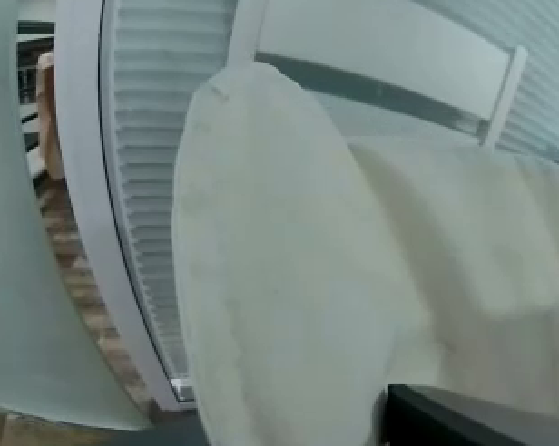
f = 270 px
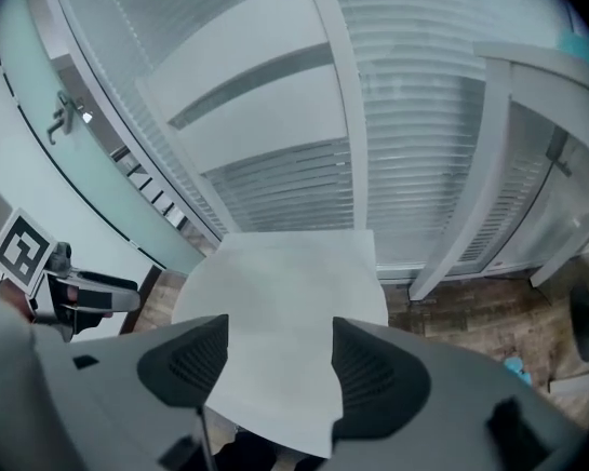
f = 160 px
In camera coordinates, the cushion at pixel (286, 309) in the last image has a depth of 258 millimeters.
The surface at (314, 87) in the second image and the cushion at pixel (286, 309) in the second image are 335 millimeters apart.
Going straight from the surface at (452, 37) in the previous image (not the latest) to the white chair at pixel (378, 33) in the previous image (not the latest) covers 99 millimeters.
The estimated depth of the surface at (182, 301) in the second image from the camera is 299 millimeters.
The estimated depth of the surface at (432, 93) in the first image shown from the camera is 289 millimeters.
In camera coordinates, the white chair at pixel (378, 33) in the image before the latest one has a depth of 258 millimeters.
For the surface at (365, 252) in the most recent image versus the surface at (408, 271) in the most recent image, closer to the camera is the surface at (365, 252) in the most recent image.
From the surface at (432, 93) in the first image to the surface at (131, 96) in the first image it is 365 millimeters.
